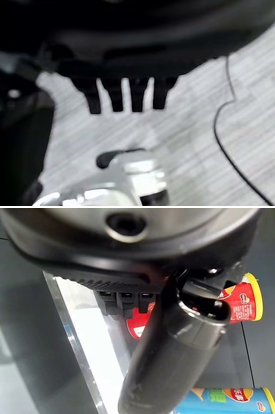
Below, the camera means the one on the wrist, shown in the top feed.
Depth of point [116, 74] from the viewer?
[1] 5 cm [2] 3 cm [3] 13 cm [4] 8 cm
Answer: 4
Check whether the distance from the camera to point [77, 125] exceeds 29 cm.
[1] Yes [2] No
Answer: 1
What distance is point [65, 141] from the camera at?
[1] 101 cm [2] 69 cm [3] 47 cm
Answer: 2
